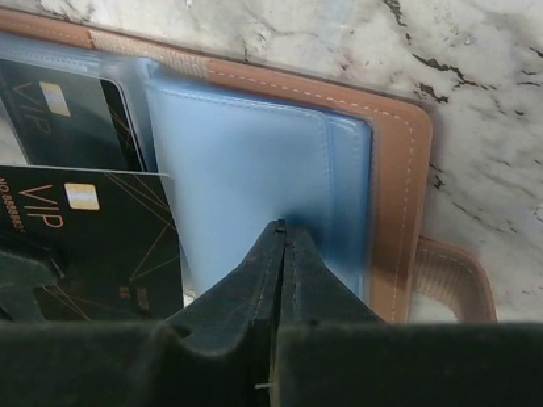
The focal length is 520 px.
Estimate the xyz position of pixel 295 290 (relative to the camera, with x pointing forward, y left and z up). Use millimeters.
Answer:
(95, -4, -16)

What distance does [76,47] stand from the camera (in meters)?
0.154

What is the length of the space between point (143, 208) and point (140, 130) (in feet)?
0.090

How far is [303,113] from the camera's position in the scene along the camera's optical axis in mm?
120

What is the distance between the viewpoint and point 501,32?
9.0 centimetres

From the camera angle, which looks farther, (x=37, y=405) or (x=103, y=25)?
(x=103, y=25)

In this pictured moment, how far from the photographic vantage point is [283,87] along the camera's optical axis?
124 millimetres

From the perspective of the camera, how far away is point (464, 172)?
0.114 metres

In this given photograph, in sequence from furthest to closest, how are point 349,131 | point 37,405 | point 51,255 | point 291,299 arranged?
point 51,255
point 349,131
point 291,299
point 37,405

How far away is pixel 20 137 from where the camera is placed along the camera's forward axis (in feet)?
0.598

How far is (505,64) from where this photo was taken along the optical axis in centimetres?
9.4

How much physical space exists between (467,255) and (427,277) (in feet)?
0.046

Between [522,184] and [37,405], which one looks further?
[522,184]

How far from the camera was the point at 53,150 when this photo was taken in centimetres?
17.8

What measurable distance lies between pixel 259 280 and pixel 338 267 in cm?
5.1

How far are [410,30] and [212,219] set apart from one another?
8.6cm

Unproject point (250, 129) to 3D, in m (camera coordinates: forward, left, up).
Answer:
(0.131, 0.005, 0.019)
